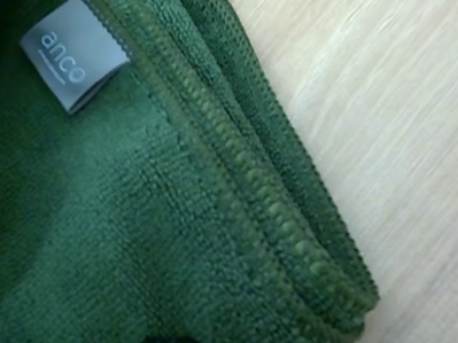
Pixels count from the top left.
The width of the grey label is 2.5 centimetres.
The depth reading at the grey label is 13.2 centimetres.
